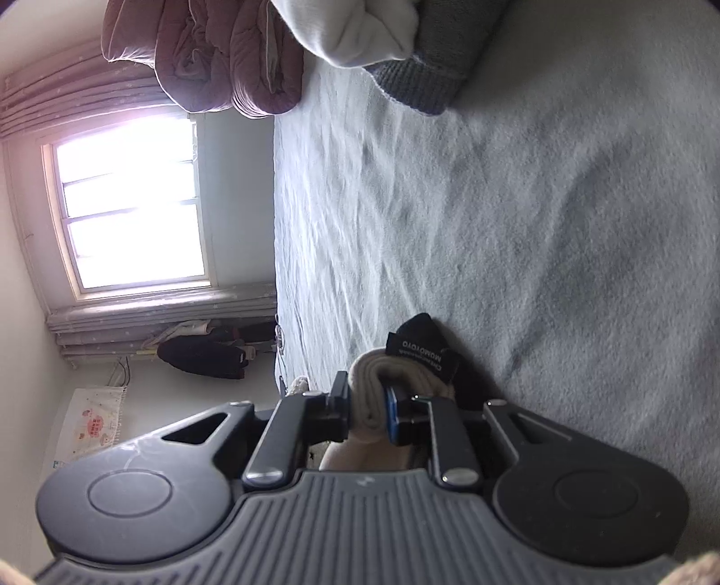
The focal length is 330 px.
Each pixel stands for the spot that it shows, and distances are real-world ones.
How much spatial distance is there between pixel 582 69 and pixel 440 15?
0.181 feet

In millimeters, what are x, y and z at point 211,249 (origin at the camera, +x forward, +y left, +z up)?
(2359, 1159, 371)

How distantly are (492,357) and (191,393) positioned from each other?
276.5 cm

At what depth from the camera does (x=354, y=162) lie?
26.5 centimetres

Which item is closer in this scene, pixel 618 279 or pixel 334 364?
pixel 618 279

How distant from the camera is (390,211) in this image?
20.6 cm

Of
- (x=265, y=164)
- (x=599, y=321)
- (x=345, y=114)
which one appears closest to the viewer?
(x=599, y=321)

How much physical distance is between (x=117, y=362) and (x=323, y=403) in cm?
321.7

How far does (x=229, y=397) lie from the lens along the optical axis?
2.42 metres

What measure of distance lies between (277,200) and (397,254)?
991mm

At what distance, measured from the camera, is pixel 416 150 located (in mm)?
166

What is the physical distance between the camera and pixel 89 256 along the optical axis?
212.7 cm

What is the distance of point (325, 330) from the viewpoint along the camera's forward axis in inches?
18.59

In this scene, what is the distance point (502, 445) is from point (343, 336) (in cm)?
30.6

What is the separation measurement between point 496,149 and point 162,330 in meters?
2.90

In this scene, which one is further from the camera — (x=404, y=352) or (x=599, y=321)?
(x=404, y=352)

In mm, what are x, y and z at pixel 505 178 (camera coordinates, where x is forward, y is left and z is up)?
(110, -53, 44)

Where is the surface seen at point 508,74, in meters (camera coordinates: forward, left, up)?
(0.095, -0.054, 0.083)

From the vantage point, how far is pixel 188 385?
7.935 feet

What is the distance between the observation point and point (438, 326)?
0.17 metres

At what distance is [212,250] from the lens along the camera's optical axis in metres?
2.36

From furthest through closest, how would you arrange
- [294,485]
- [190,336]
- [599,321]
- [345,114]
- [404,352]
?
1. [190,336]
2. [345,114]
3. [404,352]
4. [599,321]
5. [294,485]

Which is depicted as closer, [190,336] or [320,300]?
[320,300]
